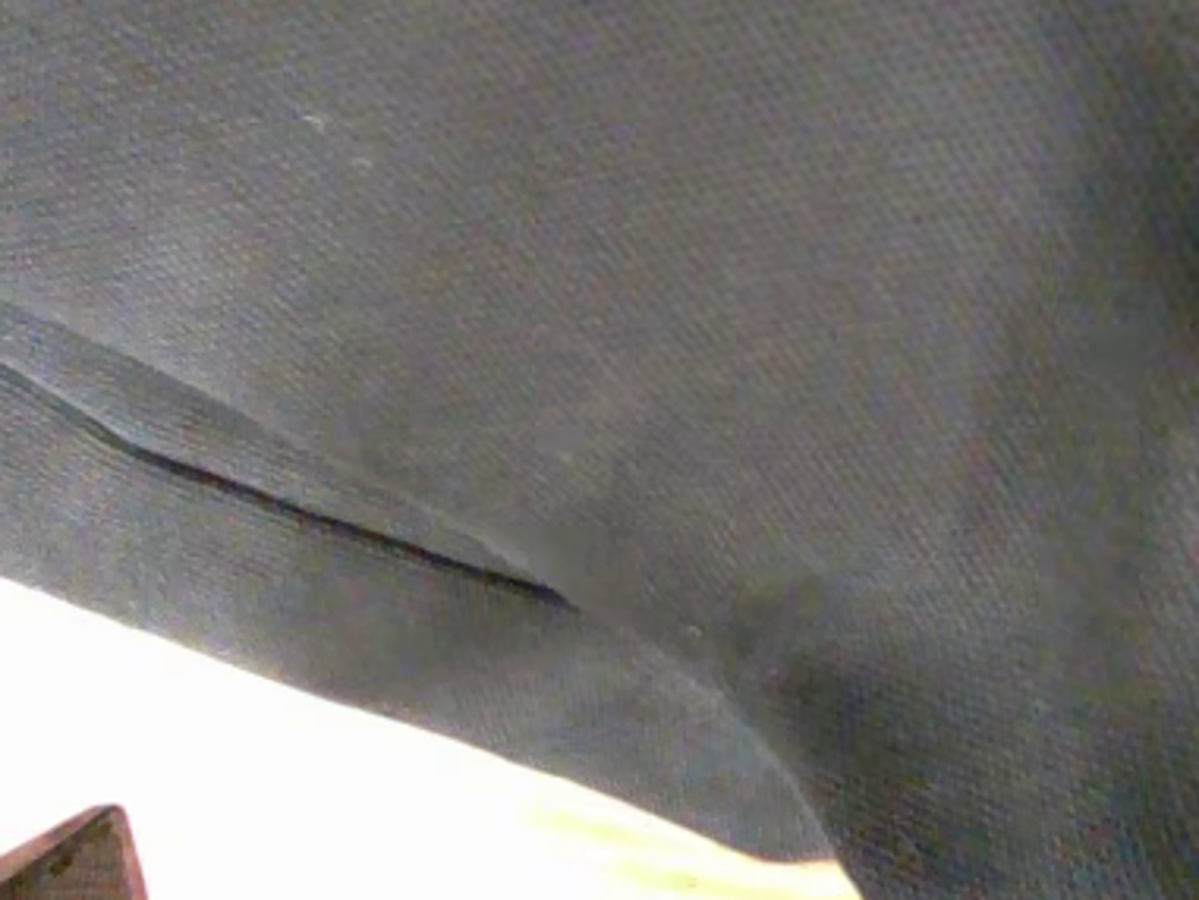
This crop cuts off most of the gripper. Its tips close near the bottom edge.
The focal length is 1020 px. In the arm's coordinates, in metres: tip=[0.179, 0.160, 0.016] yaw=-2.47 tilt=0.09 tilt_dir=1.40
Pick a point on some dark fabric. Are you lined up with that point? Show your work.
Dark fabric: at (848, 372)
Going straight down, the gripper lands at: (640, 694)
Error right in the picture ≈ 0.018 m
Error up in the picture ≈ 0.043 m
Picture right, in the arm's axes = (cos(yaw), sin(yaw)) = (cos(-2.47), sin(-2.47)) = (-0.783, -0.622)
Picture up, in the arm's axes = (-sin(yaw), cos(yaw)) = (0.622, -0.783)
Move = error right × picture right + error up × picture up = 0.018 × (-0.783, -0.622) + 0.043 × (0.622, -0.783) = (0.013, -0.045) m
Target = tip + move = (0.179, 0.160) + (0.013, -0.045) = (0.192, 0.115) m
Distance to move = √(0.013² + (-0.045)²) = 0.047 m
Lined up (within 0.02 m)? 0.047 ≥ 0.02, so no
